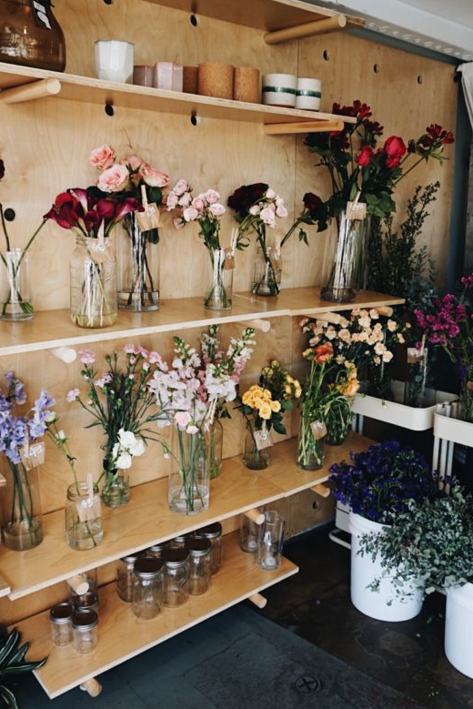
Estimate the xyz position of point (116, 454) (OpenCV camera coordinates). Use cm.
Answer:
(-37, 30, 201)

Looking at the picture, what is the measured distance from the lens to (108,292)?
184 cm

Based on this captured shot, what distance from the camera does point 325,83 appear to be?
2.61 meters

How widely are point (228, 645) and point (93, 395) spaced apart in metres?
1.04

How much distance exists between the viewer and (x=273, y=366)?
8.14 ft

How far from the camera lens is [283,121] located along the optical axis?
7.60 feet

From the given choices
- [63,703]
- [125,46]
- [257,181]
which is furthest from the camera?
[257,181]

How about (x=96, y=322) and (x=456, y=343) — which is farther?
(x=456, y=343)

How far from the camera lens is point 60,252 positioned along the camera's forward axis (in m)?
1.98

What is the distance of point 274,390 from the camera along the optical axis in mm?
2474

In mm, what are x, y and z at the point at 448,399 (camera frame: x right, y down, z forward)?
(903, 189, 2737)

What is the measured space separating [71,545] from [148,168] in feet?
3.76

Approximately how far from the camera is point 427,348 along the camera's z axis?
2669 millimetres

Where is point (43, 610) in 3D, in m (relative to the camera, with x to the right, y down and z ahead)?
(-0.64, 0.85, 2.21)

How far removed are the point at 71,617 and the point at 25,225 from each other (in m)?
1.22

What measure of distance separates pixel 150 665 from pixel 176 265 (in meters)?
1.37

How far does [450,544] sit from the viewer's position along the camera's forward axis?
2153 mm

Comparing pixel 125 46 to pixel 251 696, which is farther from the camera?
pixel 251 696

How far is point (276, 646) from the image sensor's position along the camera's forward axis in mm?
2339

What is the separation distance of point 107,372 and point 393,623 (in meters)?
1.43

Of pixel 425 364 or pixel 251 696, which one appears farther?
pixel 425 364

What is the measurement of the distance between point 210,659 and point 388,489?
87 cm

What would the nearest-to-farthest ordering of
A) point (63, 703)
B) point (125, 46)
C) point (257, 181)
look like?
point (125, 46)
point (63, 703)
point (257, 181)
